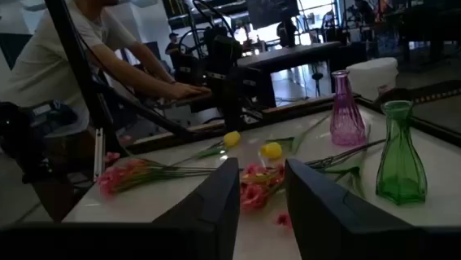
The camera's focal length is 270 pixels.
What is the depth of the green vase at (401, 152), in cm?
35.1
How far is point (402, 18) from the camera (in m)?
4.05
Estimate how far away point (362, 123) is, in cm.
53.3
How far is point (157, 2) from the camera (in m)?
4.50
